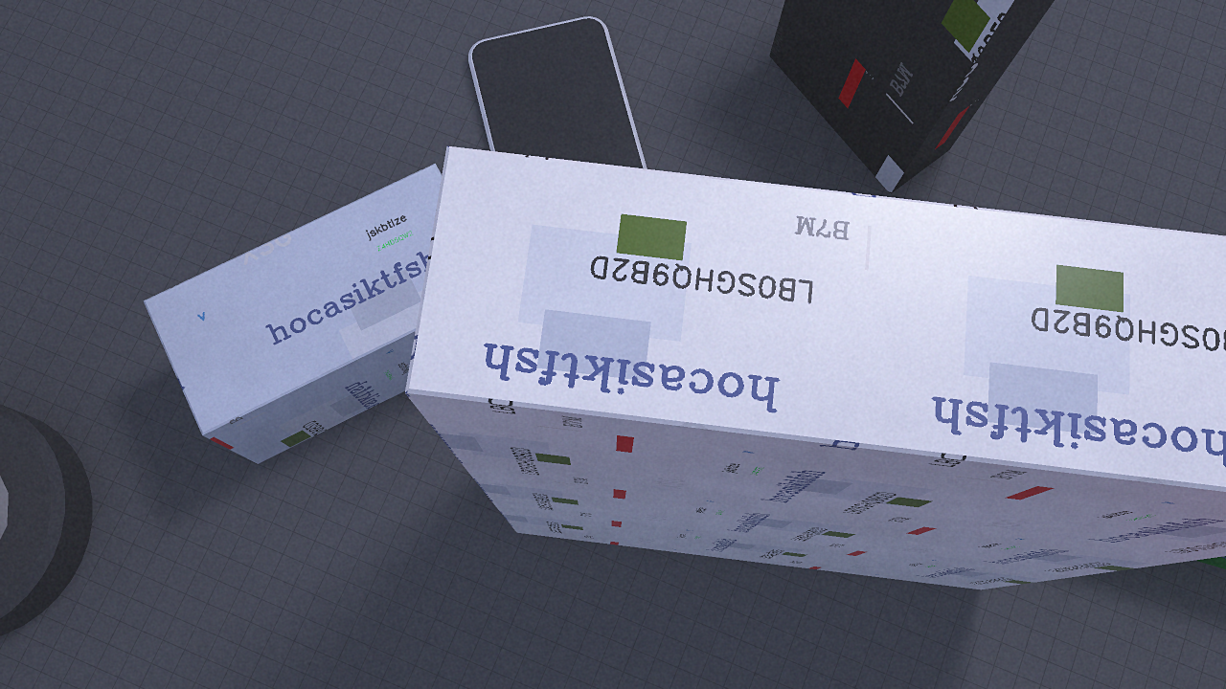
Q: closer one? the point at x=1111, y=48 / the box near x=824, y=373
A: box near x=824, y=373
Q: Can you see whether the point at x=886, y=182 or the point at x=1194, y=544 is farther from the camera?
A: point at x=886, y=182
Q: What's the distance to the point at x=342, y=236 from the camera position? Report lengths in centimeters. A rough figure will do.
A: 47
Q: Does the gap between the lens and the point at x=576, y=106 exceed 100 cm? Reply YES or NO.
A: NO
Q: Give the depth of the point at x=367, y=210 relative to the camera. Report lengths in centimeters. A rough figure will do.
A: 47
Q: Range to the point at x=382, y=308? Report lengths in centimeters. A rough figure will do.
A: 46
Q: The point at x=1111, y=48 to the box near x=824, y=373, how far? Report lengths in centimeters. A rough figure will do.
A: 43
